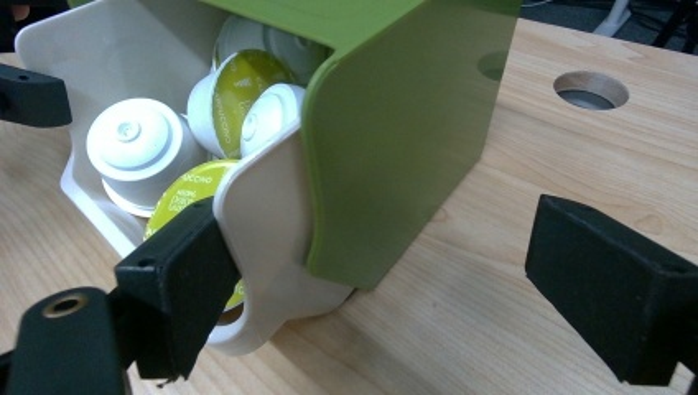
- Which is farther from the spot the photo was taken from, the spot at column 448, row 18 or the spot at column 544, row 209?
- the spot at column 448, row 18
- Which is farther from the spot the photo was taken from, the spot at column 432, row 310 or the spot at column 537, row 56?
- the spot at column 537, row 56
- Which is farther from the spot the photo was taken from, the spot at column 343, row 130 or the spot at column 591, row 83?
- the spot at column 591, row 83
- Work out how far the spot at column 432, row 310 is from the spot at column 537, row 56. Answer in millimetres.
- about 245 mm
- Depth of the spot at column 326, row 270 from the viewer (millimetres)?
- about 125 mm
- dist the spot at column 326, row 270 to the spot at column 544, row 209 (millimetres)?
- about 71 mm
